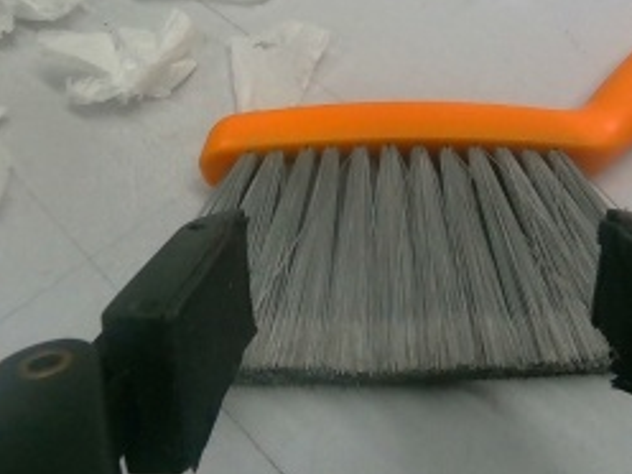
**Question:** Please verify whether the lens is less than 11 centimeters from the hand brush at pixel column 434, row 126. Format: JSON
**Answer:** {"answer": false}

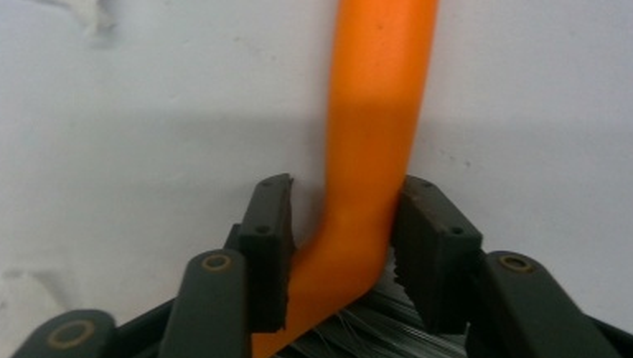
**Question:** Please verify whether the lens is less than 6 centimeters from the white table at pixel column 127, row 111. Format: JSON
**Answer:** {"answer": false}

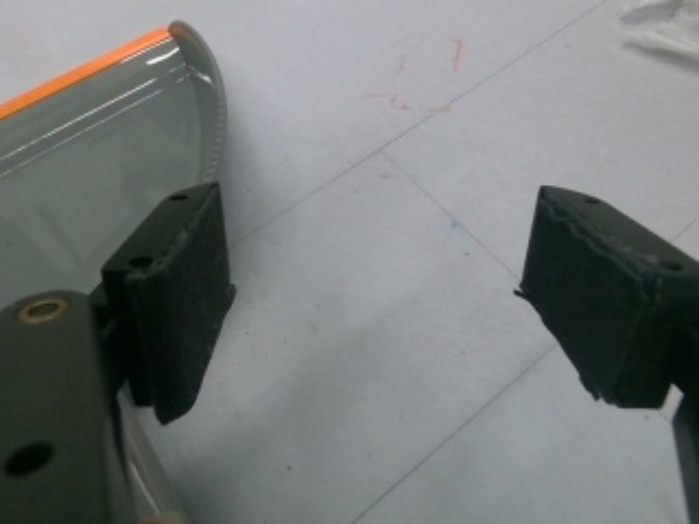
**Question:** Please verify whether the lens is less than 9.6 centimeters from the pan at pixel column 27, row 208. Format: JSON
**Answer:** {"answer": false}

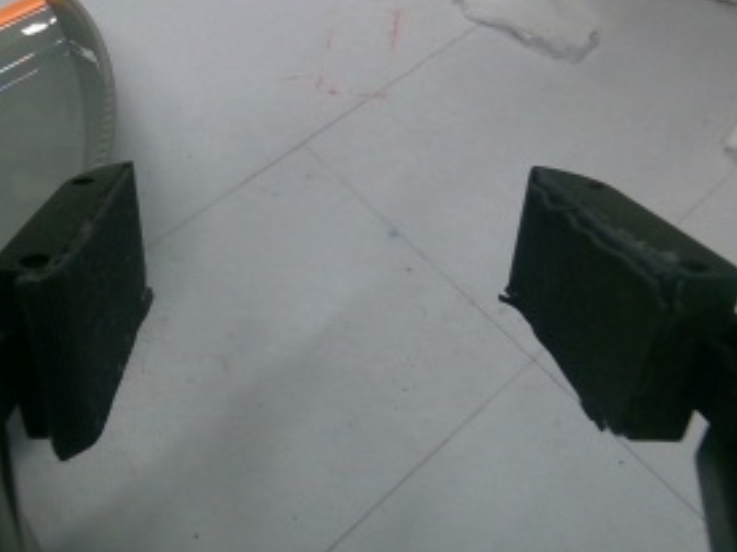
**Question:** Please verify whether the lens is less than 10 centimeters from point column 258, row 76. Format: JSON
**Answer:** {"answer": false}

